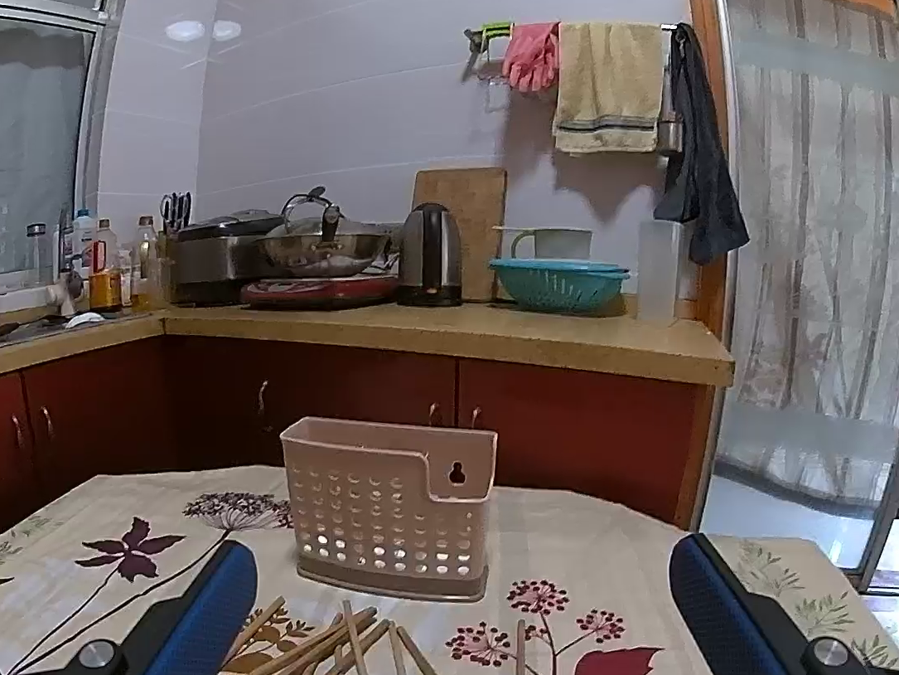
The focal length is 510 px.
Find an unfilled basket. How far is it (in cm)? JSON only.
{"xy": [389, 508], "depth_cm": 42.0}
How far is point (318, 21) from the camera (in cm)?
127.9
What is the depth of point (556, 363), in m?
0.705
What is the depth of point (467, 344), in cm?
75.1
